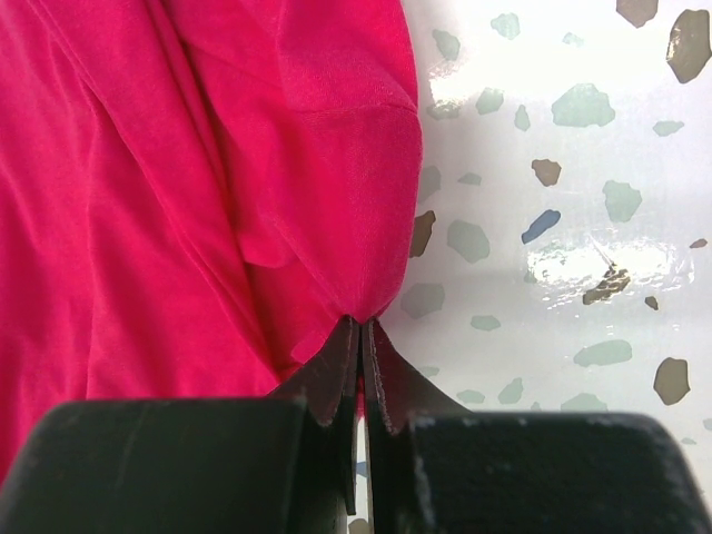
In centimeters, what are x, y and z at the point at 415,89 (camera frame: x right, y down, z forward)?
(1.7, -6.3, 14.9)

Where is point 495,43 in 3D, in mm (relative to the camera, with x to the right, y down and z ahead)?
(44, -78, 147)

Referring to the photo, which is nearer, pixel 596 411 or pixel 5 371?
pixel 596 411

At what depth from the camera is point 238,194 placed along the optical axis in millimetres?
181

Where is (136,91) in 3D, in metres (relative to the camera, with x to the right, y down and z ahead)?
(-0.088, -0.070, 0.166)

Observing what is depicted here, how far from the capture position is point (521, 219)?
163 mm

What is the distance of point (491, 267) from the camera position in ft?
0.562

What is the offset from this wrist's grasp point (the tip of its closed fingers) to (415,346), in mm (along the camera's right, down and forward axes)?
(23, 13, 40)

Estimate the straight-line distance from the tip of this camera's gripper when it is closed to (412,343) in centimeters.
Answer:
4.7

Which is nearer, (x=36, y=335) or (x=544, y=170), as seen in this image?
(x=544, y=170)

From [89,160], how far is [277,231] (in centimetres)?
8.8

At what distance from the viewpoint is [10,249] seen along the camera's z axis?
0.213 metres

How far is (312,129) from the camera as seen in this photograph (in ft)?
0.506

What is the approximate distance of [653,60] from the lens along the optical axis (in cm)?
13.8

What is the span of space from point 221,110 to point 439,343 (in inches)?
5.10

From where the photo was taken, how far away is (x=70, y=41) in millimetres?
162

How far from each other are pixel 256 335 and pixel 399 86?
0.114 meters

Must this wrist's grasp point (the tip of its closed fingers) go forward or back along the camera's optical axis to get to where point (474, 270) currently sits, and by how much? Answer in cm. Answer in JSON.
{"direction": "forward", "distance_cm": 2.4}

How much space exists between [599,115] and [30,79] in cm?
22.8

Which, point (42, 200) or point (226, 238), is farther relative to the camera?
point (42, 200)

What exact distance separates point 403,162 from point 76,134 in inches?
5.69

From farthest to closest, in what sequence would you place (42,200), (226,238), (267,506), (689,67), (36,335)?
(36,335) > (42,200) > (226,238) > (689,67) > (267,506)

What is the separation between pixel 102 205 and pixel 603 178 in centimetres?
19.7

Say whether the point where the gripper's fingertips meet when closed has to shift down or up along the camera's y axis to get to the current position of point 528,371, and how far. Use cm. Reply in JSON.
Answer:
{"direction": "down", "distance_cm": 2.2}

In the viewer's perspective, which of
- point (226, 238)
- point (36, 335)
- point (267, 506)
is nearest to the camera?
point (267, 506)

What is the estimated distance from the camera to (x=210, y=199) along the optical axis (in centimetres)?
17.6

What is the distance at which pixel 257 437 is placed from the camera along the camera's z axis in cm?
3.2
